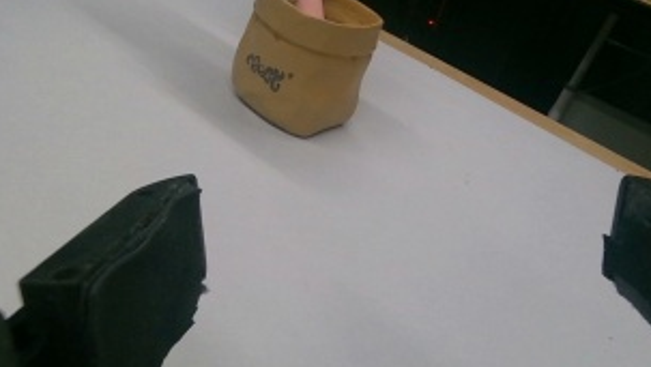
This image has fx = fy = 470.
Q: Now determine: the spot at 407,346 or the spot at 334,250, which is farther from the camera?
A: It's the spot at 334,250.
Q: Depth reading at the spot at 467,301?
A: The camera is 219 mm from the spot at 467,301.
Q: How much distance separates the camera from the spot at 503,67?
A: Approximately 1708 mm.
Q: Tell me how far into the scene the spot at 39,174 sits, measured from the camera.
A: About 218 mm.
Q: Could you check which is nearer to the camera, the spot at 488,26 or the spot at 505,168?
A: The spot at 505,168.
